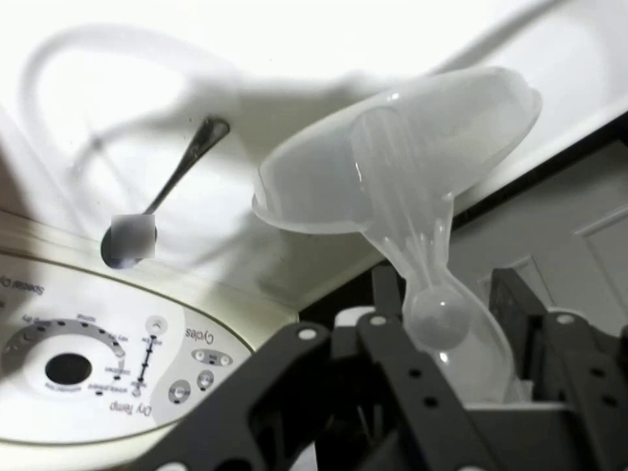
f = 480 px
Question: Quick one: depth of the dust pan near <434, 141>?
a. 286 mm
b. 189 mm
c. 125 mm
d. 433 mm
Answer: b

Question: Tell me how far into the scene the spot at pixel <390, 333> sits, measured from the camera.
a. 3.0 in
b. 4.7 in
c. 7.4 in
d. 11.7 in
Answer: b

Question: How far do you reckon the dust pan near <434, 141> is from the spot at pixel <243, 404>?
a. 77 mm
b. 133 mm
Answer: b

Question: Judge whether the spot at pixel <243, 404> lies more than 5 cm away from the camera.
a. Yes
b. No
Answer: a

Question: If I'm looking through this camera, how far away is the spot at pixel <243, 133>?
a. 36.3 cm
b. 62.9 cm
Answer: a

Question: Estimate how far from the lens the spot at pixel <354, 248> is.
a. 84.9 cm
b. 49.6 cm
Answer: b

